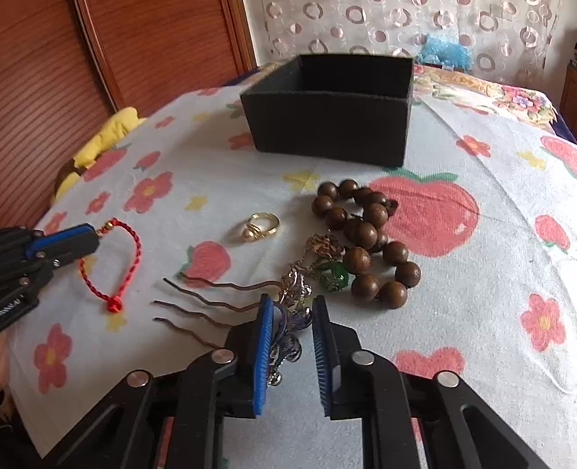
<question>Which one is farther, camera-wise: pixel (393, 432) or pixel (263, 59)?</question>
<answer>pixel (263, 59)</answer>
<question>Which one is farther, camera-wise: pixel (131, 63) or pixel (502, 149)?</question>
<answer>pixel (131, 63)</answer>
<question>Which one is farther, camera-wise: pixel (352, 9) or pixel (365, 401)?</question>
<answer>pixel (352, 9)</answer>
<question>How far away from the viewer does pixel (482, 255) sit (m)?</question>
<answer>0.133 m</answer>
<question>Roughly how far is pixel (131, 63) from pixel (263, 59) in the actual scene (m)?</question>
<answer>1.630 m</answer>
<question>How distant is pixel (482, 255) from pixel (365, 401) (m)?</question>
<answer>0.120 m</answer>
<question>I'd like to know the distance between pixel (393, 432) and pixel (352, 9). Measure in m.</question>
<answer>2.175 m</answer>
